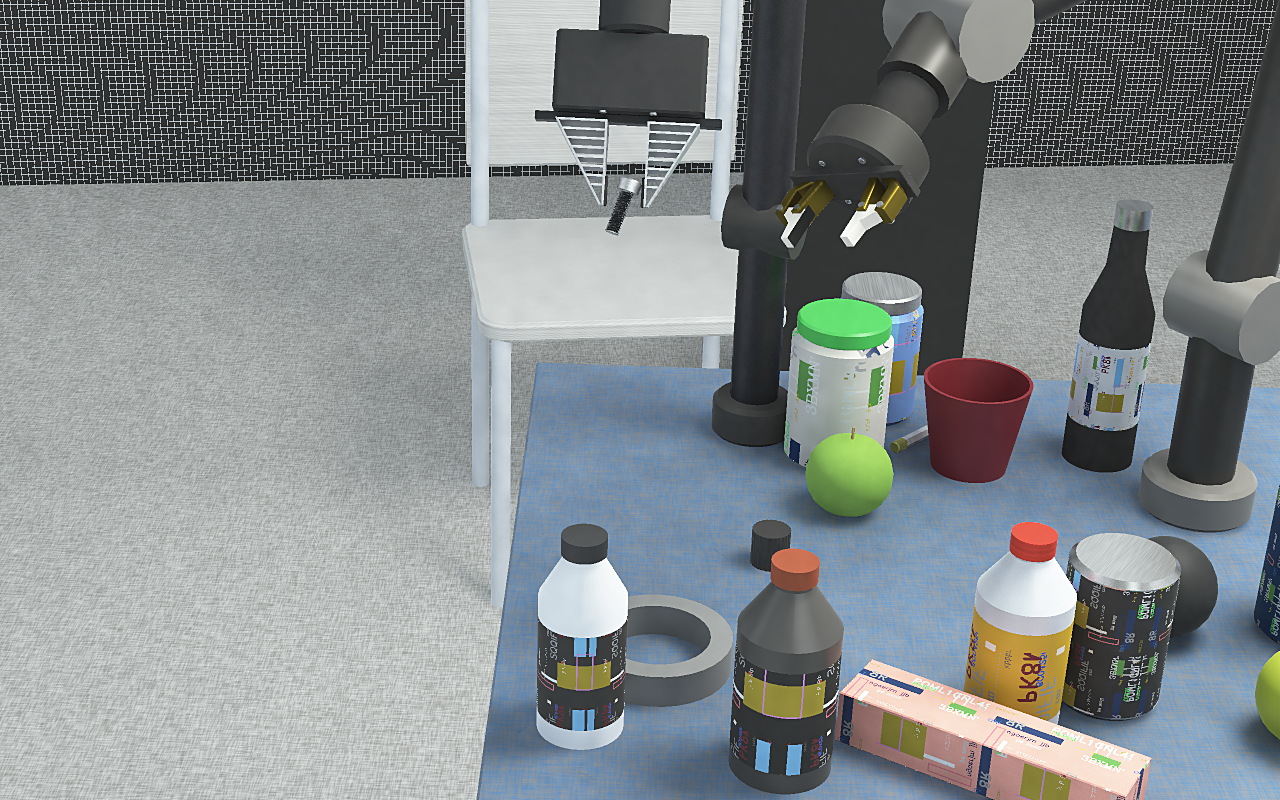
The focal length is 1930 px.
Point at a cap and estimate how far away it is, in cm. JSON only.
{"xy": [768, 542], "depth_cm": 147.2}
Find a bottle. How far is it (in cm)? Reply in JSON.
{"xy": [786, 680], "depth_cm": 119.5}
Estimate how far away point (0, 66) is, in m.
4.325
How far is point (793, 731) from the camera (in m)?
1.211
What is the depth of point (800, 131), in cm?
299.2
